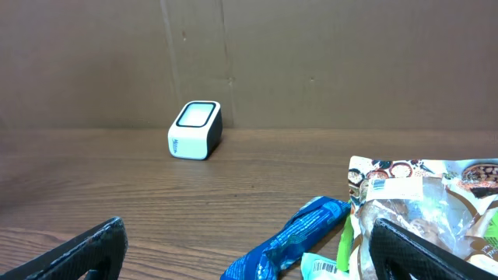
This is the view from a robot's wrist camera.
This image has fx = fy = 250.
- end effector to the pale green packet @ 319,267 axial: 0.109 m
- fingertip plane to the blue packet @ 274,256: 0.112 m
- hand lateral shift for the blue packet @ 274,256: Right by 0.027 m
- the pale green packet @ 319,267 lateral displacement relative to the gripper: Right by 0.075 m
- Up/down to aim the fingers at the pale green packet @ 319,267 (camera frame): Down
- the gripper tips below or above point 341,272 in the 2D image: Above
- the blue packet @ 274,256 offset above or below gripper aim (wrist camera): Down by 0.144 m
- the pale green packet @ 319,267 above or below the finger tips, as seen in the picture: Below
